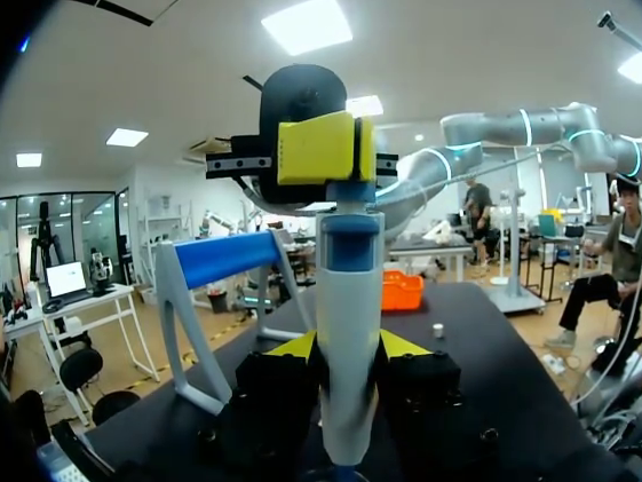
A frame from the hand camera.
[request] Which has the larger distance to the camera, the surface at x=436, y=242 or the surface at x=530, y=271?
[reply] The surface at x=530, y=271 is further.
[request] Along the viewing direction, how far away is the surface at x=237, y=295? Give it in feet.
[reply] 10.6 feet from the camera.
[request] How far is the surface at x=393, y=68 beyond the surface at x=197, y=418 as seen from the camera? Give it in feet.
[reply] The surface at x=393, y=68 is 5.8 feet farther back.
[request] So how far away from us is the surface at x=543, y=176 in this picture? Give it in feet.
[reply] Maybe 12.9 feet.
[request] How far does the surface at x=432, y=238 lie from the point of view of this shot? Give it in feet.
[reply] Somewhere near 7.9 feet.
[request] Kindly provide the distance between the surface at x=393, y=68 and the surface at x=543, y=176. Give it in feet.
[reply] About 16.5 feet.
